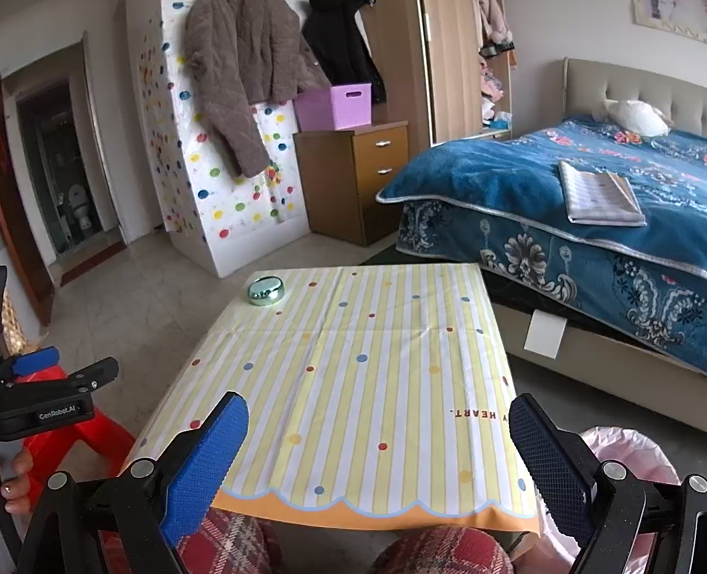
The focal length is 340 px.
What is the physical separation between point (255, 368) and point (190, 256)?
5.711 feet

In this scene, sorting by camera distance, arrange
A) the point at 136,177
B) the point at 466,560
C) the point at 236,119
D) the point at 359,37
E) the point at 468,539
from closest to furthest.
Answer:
the point at 466,560
the point at 468,539
the point at 236,119
the point at 359,37
the point at 136,177

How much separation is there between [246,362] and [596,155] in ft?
3.891

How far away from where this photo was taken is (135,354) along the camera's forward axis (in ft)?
4.064

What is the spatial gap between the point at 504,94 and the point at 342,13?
1352 millimetres

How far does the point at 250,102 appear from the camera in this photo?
4.497 ft

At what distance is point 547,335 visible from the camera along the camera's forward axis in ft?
2.174

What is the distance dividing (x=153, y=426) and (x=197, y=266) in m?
1.663

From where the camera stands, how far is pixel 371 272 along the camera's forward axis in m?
0.648

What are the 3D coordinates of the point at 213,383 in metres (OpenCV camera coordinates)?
(-0.198, 0.132, 0.440)

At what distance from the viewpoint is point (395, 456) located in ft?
1.037

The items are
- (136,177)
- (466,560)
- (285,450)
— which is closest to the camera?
(466,560)

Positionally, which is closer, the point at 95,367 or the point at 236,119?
the point at 95,367

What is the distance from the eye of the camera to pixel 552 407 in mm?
764

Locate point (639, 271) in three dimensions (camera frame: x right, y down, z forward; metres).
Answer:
(0.498, -0.035, 0.451)

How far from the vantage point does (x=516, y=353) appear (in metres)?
0.756

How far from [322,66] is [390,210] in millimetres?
881

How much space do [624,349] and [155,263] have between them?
8.072 ft

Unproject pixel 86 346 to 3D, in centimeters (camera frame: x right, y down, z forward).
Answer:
(-137.5, 27.7, 134.8)

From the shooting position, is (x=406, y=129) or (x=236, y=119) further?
(x=406, y=129)

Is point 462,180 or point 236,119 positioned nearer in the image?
point 462,180

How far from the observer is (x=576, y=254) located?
0.532 metres

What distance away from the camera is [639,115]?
4.045 ft
